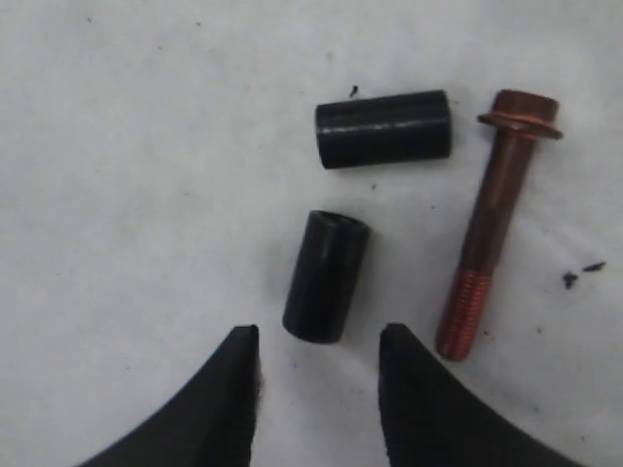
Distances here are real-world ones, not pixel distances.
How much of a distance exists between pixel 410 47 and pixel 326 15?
2.5 cm

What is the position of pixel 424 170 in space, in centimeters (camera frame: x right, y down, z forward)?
(3.1, -1.2, 13.6)

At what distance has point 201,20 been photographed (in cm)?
13.9

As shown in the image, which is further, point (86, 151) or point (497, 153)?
point (86, 151)

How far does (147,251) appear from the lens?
153 mm

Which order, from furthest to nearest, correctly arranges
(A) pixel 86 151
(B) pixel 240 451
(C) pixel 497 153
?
(A) pixel 86 151, (C) pixel 497 153, (B) pixel 240 451

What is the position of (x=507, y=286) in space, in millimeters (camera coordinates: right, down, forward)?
(55, 21, 138)

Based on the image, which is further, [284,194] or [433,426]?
[284,194]

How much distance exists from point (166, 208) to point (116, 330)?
0.046 m

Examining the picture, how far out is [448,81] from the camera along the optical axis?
13.1 centimetres

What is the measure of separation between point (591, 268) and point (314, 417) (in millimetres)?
94

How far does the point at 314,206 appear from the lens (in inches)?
5.62

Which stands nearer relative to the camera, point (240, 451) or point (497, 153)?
point (240, 451)

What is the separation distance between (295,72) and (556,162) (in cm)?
7.6

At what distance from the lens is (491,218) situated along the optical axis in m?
0.127

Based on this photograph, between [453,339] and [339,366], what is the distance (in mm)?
37

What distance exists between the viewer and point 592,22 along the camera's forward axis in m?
0.124

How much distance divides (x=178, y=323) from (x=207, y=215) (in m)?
0.038

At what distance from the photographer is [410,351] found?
9.7cm

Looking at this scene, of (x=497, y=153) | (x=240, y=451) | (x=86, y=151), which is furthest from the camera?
(x=86, y=151)

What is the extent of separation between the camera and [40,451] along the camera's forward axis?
173 millimetres

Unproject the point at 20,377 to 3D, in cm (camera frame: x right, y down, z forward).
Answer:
(-10.4, 5.8, 16.9)

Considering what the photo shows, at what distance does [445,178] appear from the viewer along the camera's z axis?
13.6 cm
